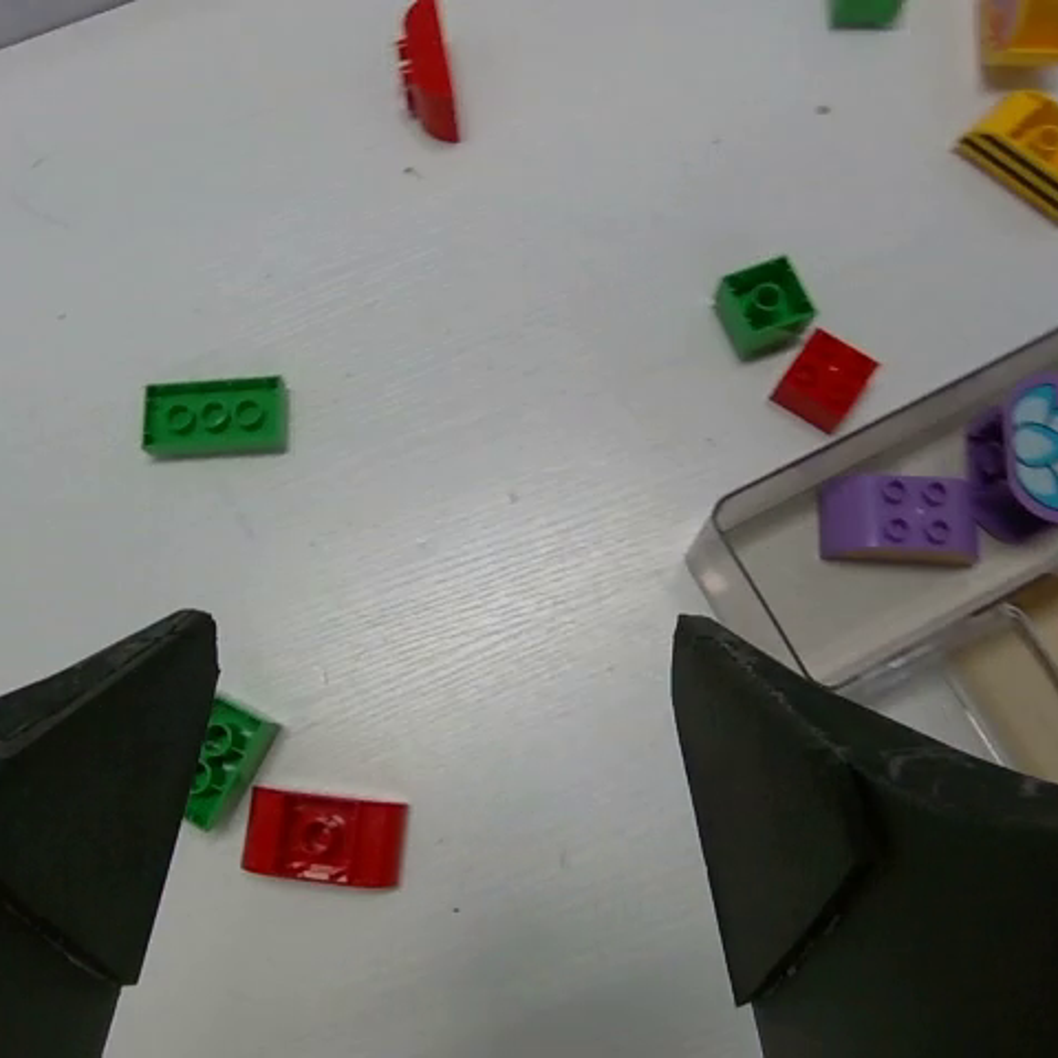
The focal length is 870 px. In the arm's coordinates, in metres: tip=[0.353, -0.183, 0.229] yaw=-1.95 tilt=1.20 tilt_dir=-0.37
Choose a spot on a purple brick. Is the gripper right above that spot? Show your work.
Purple brick: at (876, 516)
Where the gripper would land: (479, 744)
Error right in the picture ~ 0.161 m
Error up in the picture ~ 0.086 m
Picture right, in the arm's axes = (cos(yaw), sin(yaw)) = (cos(-1.95), sin(-1.95)) = (-0.370, -0.929)
Picture up, in the arm's axes = (-sin(yaw), cos(yaw)) = (0.929, -0.370)
Move = error right * picture right + error up * picture up = 0.161 * (-0.370, -0.929) + 0.086 * (0.929, -0.370) = (0.020, -0.181) m
New position = tip + move = (0.353, -0.183) + (0.020, -0.181) = (0.373, -0.364) m
Distance to move = sqrt(0.020**2 + (-0.181)**2) = 0.182 m
Lined up (within 0.02 m)? 0.182 >= 0.02, so no
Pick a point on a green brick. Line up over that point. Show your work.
Green brick: at (230, 417)
Where the gripper would land: (479, 744)
Error right in the picture ~ -0.112 m
Error up in the picture ~ 0.144 m
Picture right, in the arm's axes = (cos(yaw), sin(yaw)) = (cos(-1.95), sin(-1.95)) = (-0.370, -0.929)
Picture up, in the arm's axes = (-sin(yaw), cos(yaw)) = (0.929, -0.370)
Move = error right * picture right + error up * picture up = -0.112 * (-0.370, -0.929) + 0.144 * (0.929, -0.370) = (0.175, 0.051) m
New position = tip + move = (0.353, -0.183) + (0.175, 0.051) = (0.528, -0.132) m
Distance to move = sqrt(0.175**2 + 0.051**2) = 0.182 m
Already lined up (within 0.02 m)? 0.182 >= 0.02, so no
